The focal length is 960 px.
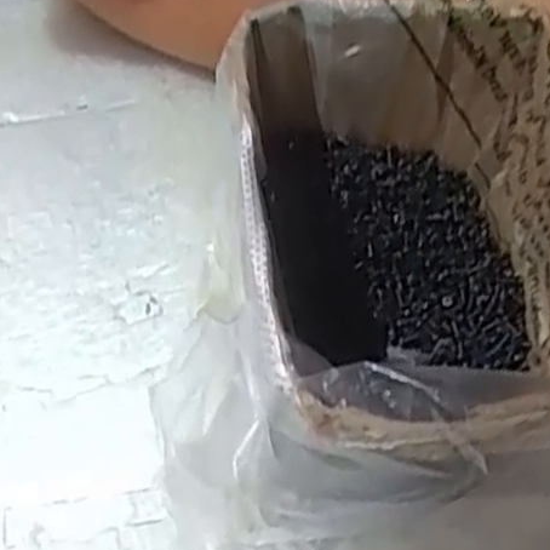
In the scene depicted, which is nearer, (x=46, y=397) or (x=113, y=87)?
(x=46, y=397)

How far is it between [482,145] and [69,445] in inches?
5.84

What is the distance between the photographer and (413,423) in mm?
193

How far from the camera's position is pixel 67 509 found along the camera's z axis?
0.255 metres

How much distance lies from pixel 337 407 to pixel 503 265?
111 mm

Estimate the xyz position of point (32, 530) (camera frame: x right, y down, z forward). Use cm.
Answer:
(-6.5, 6.8, 25.0)

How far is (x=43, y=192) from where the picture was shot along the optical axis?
0.321 m

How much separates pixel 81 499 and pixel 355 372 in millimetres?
104

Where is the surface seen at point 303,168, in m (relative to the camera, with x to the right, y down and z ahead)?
(0.008, -0.031, 0.286)

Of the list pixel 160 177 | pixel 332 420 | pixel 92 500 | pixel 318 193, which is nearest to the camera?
pixel 332 420

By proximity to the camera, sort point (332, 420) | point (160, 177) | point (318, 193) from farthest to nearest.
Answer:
point (160, 177)
point (318, 193)
point (332, 420)

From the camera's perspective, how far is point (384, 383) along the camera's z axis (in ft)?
0.627

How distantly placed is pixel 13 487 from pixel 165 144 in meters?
0.136

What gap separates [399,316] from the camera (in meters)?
0.277

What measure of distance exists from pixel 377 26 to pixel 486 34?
29 mm

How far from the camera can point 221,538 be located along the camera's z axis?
243 millimetres

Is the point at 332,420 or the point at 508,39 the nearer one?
the point at 332,420

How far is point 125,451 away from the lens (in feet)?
0.865

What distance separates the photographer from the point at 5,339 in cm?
28.3

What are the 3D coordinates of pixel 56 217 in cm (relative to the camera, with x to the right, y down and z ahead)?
(-7.2, -1.9, 31.5)

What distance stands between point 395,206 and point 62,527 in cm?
13.1

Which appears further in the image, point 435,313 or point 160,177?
point 160,177

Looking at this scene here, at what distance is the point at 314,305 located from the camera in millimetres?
280
